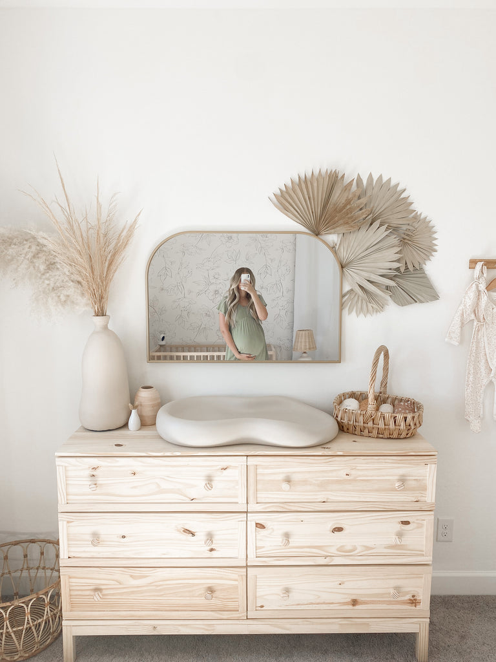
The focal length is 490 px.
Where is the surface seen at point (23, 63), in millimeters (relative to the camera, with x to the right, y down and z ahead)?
(-916, -1092, 2014)

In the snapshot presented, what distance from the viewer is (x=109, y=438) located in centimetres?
188

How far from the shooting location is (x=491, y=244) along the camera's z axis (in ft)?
6.96

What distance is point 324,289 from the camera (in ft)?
6.93

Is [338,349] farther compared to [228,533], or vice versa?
[338,349]

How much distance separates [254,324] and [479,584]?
1.58 metres

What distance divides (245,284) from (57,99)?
1.08 m

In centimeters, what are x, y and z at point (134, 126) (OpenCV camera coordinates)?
(-47, -85, 205)

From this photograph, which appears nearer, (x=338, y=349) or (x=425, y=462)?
(x=425, y=462)

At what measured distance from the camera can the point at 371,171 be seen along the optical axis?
6.81ft

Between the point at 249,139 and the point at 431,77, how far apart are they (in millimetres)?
791

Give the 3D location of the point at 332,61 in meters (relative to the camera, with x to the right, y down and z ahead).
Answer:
(0.35, -1.11, 2.03)

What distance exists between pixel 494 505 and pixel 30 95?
269 cm

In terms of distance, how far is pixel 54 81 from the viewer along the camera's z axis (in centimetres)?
202

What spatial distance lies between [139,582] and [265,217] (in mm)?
1500

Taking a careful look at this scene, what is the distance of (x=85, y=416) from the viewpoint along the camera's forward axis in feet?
6.42

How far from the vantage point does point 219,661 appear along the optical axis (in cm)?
185

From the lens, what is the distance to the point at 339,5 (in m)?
1.98

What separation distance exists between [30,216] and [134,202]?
0.44 meters

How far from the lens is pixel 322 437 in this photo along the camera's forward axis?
5.89 feet
